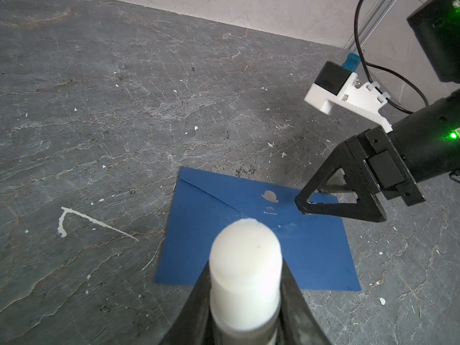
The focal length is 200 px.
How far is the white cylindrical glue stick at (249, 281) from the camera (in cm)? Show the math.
Real span ≈ 2.2 cm
Endpoints: (211, 281), (280, 281)
Apparent span = 280 − 211 = 69 px
Depth = focal length × real span / apparent span = 200 × 2.2 / 69 = 6.4 cm
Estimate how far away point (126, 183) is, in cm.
19.8
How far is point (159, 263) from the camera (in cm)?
17.3
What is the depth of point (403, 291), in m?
0.244
